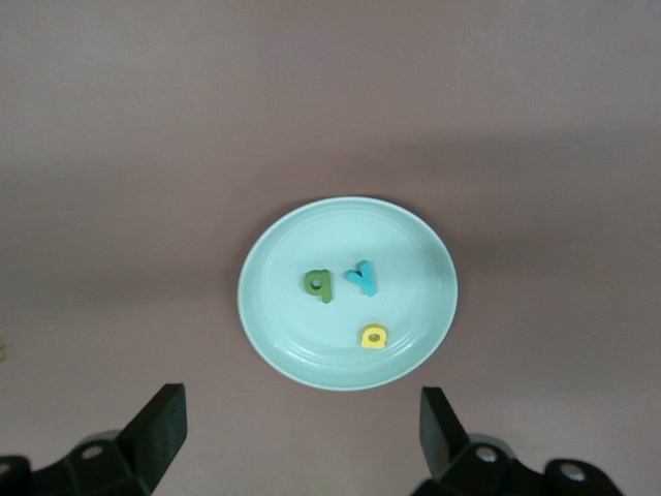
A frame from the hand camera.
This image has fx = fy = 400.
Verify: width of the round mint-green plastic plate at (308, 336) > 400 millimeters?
No.
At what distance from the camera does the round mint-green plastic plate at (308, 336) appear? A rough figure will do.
16 inches.
